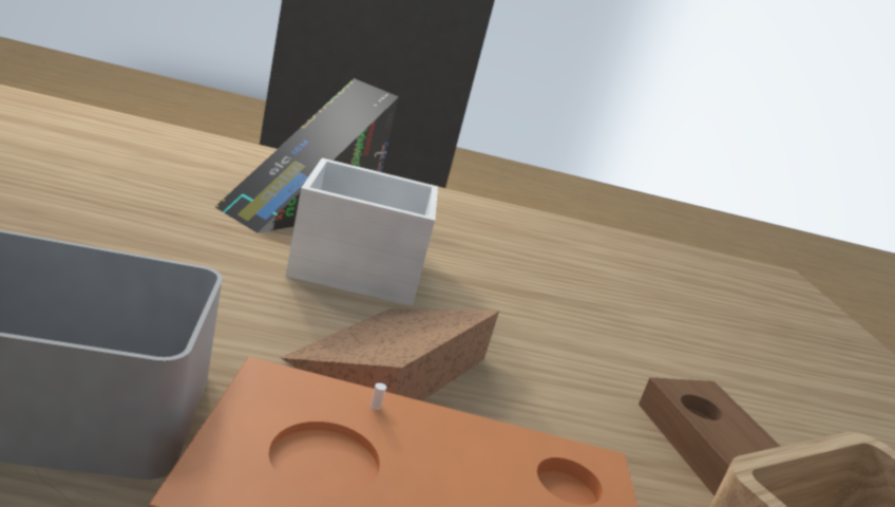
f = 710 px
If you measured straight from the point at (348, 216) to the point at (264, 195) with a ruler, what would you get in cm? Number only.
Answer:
11.4
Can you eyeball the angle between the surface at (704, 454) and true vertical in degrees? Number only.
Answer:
0
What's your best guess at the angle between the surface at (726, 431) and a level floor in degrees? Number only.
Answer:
0
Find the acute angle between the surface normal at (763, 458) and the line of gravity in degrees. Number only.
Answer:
0
